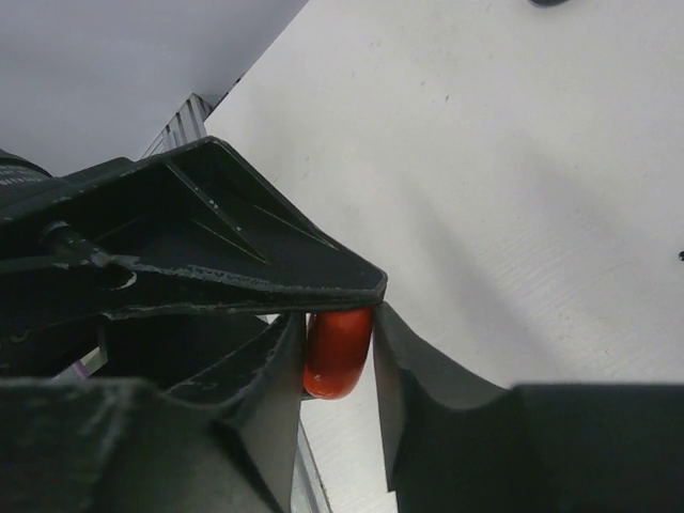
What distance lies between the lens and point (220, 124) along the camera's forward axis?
59.6 cm

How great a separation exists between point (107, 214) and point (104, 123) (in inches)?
26.09

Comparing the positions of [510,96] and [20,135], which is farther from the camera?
[20,135]

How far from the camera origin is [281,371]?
84 mm

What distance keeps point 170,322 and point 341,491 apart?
0.241 m

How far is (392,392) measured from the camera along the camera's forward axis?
85mm

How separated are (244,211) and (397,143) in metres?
0.280

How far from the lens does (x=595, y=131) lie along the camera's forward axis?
29.1cm

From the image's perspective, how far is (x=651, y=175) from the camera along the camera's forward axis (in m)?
0.264

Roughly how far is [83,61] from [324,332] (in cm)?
64.7

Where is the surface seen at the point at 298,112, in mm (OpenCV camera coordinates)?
(-54, -175, 495)

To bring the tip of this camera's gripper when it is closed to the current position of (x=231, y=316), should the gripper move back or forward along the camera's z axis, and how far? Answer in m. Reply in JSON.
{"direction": "forward", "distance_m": 0.033}

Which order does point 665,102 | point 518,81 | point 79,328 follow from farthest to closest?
point 518,81
point 665,102
point 79,328

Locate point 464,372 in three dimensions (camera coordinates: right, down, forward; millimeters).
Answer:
(25, 23, 85)

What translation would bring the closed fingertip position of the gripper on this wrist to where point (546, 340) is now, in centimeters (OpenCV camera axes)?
(13.7, 3.6, 12.7)

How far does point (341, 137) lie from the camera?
1.446 feet

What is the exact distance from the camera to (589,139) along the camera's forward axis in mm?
292

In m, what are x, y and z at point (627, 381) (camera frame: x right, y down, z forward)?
(0.170, 0.073, 0.245)

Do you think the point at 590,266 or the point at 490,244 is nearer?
the point at 590,266

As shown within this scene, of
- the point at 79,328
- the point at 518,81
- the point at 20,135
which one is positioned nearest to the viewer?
the point at 79,328

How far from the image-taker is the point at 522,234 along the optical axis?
0.304 meters

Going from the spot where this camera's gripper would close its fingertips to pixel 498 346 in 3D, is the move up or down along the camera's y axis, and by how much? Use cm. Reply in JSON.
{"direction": "down", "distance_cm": 4.4}

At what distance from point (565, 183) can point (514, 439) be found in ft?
1.001

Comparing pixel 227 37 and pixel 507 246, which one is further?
pixel 227 37

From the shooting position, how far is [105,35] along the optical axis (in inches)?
22.30

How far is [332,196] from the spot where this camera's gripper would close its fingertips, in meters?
0.289

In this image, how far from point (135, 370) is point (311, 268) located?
0.080 metres
